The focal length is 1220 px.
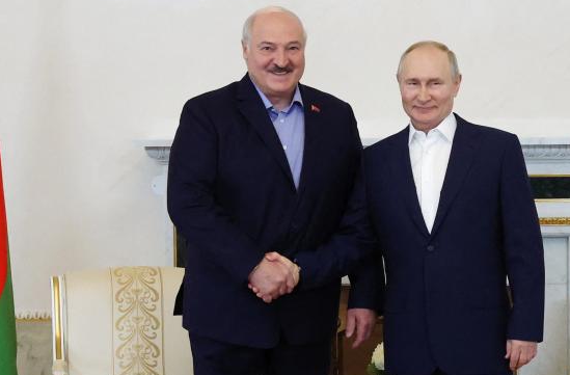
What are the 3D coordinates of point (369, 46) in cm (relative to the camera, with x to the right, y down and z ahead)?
(38, -64, 556)

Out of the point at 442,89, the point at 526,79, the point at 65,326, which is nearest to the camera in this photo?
the point at 442,89

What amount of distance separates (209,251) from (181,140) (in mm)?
362

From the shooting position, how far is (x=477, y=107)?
5.50 metres

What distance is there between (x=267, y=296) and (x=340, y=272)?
259mm

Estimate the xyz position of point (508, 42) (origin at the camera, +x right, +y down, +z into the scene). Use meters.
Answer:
(1.01, -0.66, 5.49)

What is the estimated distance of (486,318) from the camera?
3547 millimetres

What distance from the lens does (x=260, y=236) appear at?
372 cm

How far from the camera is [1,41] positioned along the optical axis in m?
5.78

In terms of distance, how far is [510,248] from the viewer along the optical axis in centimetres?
358

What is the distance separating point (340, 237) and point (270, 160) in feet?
1.05

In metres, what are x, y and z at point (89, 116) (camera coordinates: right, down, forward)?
(-0.89, -0.32, 5.72)

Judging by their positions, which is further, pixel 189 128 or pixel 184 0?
pixel 184 0

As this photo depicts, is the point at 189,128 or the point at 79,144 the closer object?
the point at 189,128

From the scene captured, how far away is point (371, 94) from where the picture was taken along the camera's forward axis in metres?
5.55

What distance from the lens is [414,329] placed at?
3578mm

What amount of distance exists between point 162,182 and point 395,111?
1.10m

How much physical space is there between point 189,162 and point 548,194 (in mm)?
2110

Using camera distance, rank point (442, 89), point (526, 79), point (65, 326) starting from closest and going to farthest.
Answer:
point (442, 89) < point (65, 326) < point (526, 79)

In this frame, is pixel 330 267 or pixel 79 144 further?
pixel 79 144

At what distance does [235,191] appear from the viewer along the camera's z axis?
3.73 meters

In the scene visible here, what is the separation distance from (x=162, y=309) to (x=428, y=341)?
140 cm

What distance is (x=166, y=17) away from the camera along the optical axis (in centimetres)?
569
